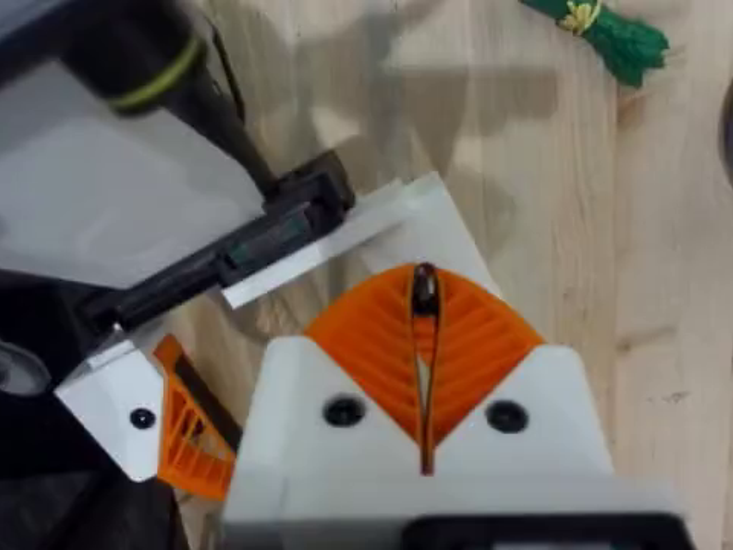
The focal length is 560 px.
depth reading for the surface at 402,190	208 millimetres.
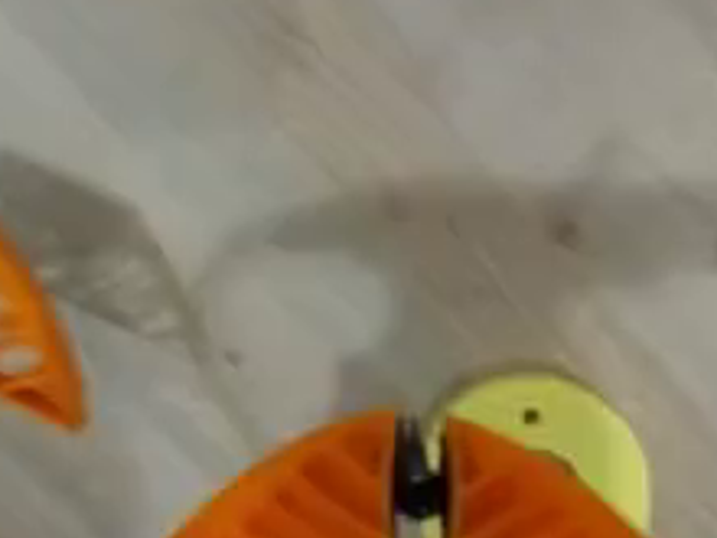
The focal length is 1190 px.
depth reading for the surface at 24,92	441 millimetres.
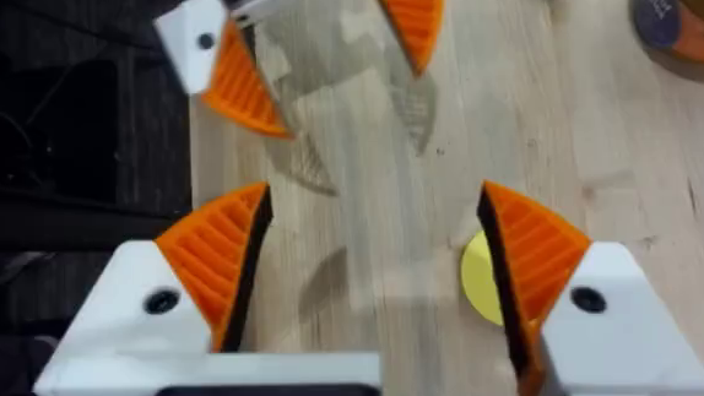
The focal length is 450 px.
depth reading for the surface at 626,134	395 millimetres.
